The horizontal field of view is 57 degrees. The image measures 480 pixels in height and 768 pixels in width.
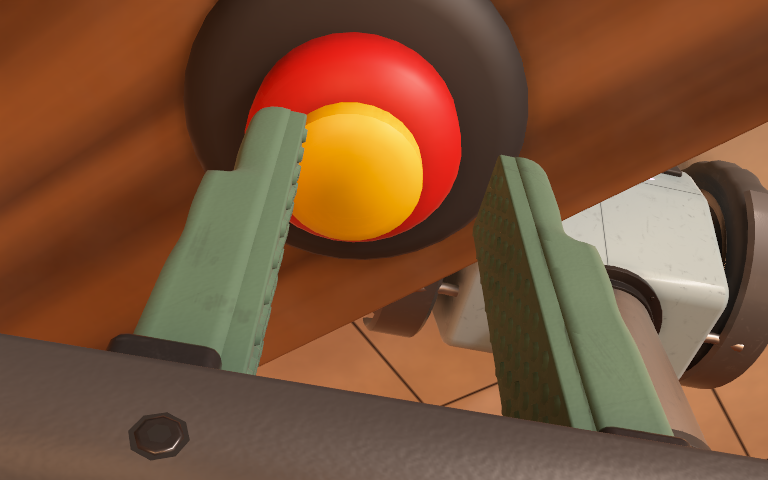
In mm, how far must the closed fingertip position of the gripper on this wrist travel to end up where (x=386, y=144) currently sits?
54

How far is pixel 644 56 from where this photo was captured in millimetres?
239

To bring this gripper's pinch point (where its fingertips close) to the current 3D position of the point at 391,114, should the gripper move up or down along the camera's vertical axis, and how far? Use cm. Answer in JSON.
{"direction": "up", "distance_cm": 2.3}

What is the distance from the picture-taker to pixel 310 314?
0.305m

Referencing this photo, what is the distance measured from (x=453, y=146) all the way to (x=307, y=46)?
55mm

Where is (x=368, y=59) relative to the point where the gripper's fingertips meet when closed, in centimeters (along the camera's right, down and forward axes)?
(-0.7, -3.9, 5.8)

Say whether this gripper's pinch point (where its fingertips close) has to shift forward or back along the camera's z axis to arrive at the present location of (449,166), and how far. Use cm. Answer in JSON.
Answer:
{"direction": "forward", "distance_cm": 7.5}

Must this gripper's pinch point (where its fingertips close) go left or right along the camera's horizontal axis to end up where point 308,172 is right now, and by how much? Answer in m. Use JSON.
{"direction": "left", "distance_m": 0.024}

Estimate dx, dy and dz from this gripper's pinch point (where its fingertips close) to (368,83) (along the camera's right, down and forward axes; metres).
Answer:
(-0.007, -0.032, 0.057)

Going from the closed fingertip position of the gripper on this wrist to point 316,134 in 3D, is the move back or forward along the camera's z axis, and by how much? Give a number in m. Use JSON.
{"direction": "forward", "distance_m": 0.052}

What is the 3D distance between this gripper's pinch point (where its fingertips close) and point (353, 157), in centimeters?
5.6

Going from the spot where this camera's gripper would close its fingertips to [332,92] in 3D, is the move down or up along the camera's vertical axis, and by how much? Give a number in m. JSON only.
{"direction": "up", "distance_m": 0.029}

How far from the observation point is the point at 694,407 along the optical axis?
1556 millimetres

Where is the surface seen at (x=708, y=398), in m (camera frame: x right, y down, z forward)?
(0.701, 0.342, 1.540)

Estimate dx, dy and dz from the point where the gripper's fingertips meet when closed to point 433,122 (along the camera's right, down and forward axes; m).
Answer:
(0.013, -0.022, 0.065)

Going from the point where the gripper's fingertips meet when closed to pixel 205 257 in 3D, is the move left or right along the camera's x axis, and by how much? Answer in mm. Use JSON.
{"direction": "left", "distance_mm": 27}

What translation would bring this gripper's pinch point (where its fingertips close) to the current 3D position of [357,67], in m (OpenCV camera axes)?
(-0.010, -0.037, 0.057)

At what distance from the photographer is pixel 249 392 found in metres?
0.064

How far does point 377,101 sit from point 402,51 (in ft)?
0.066
